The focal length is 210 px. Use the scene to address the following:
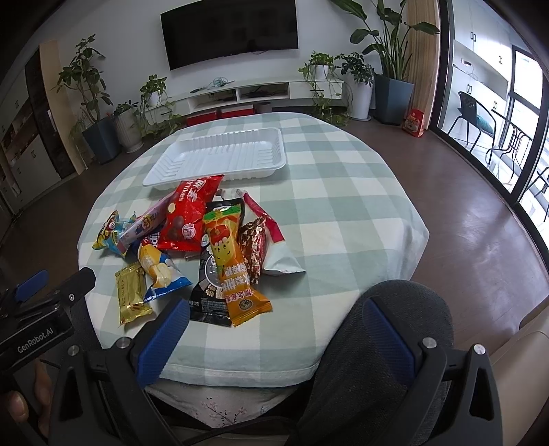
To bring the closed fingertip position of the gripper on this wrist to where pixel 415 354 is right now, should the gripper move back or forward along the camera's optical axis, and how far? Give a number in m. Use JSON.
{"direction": "back", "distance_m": 0.073}

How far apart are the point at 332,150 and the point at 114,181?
1.874ft

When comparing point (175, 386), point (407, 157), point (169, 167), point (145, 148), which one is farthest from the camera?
point (145, 148)

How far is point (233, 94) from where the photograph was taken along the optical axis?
188.4 cm

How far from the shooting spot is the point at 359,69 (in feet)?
4.748

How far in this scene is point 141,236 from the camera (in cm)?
24.9

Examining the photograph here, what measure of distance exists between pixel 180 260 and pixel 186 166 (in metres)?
0.258

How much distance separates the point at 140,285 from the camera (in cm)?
22.1

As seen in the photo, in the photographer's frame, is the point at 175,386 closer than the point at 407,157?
Yes

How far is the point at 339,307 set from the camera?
204mm

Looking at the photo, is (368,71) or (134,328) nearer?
(134,328)

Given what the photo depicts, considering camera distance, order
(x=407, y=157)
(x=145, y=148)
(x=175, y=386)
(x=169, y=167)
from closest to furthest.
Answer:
1. (x=175, y=386)
2. (x=169, y=167)
3. (x=407, y=157)
4. (x=145, y=148)

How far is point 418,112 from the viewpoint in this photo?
1472 mm

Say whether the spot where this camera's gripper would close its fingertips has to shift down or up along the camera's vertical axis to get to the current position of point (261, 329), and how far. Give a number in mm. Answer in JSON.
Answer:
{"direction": "down", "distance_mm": 53}

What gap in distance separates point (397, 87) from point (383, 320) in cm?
228.3

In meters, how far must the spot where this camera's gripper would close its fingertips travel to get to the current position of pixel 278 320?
0.084

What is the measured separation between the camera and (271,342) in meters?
0.186

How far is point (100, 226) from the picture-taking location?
0.324 metres

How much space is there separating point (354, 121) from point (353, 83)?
421 mm

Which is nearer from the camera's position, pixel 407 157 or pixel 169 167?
pixel 169 167

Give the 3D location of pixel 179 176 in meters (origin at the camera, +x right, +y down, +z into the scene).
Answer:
(-0.201, -0.130, 0.397)

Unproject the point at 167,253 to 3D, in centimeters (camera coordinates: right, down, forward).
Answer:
(-15.0, 2.2, 26.7)

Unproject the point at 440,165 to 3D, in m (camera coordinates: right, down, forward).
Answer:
(1.423, -0.630, 1.319)

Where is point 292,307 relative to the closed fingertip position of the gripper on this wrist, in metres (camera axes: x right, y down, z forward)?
(0.017, 0.035, 0.079)

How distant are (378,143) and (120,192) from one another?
183.8 centimetres

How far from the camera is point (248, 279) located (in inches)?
7.83

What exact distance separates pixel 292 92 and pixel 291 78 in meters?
0.233
